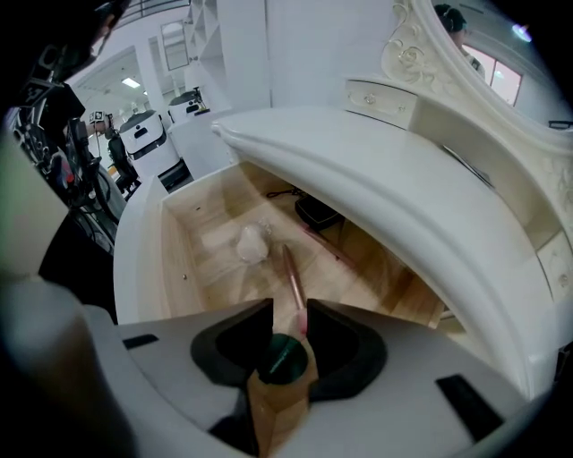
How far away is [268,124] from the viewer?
0.440 ft

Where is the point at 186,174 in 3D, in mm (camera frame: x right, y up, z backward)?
(-1493, 838, -1628)

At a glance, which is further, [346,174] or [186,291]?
[186,291]

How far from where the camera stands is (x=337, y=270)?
0.18 metres

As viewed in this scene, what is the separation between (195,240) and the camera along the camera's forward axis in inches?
8.13

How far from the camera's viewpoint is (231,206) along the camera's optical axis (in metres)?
0.24

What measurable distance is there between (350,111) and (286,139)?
0.989 ft

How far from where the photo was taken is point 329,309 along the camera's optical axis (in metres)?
0.08

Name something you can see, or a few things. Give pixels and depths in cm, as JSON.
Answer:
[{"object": "rose-gold tube", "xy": [293, 279], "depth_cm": 16.8}, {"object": "thin pink pencil", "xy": [330, 249], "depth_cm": 19.6}, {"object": "white puff", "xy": [251, 241], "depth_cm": 18.3}, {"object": "black compact", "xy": [316, 212], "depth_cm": 21.7}]

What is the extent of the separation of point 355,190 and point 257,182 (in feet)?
0.70

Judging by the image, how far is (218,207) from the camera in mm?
222

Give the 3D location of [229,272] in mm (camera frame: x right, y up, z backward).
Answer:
(-83, -57, -178)

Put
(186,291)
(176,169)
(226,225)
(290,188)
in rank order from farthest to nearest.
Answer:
(176,169) → (290,188) → (226,225) → (186,291)

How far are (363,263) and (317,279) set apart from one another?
0.07 m

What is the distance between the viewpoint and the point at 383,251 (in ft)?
0.61

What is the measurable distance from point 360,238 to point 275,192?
7.17 inches

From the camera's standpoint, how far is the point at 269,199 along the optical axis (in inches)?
10.35
